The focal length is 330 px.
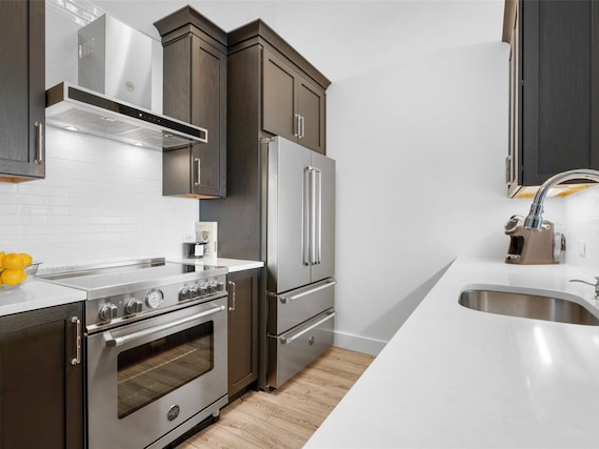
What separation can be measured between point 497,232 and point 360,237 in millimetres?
1105

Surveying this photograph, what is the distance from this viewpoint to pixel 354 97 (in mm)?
3135

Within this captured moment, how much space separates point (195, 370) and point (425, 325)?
152cm

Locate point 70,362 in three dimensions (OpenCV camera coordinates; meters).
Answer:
(-0.93, 0.56, 1.37)

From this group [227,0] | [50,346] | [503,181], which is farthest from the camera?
[227,0]

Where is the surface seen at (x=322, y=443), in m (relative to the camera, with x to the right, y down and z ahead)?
(0.03, 0.26, 0.40)

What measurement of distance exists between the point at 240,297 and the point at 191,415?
0.74m

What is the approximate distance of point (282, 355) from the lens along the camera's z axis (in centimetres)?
245

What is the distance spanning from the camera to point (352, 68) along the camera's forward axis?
315 centimetres

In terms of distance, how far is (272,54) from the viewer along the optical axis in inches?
99.9

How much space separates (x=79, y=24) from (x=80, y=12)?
0.08 metres

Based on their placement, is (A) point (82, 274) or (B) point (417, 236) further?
(B) point (417, 236)

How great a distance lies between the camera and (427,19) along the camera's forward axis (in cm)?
282

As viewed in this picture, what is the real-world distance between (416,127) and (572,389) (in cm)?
263

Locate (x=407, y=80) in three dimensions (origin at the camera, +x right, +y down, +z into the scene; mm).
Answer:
(943, -1252, 2888)

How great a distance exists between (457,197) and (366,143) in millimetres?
924

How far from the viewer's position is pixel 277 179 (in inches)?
93.2

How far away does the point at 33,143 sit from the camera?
156 centimetres

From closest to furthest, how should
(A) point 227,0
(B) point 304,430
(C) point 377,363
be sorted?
(C) point 377,363, (B) point 304,430, (A) point 227,0

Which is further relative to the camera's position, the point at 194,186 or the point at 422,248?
the point at 422,248

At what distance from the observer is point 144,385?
65.6 inches

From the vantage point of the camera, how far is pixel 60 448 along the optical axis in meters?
1.34

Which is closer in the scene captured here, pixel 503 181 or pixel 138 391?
pixel 138 391
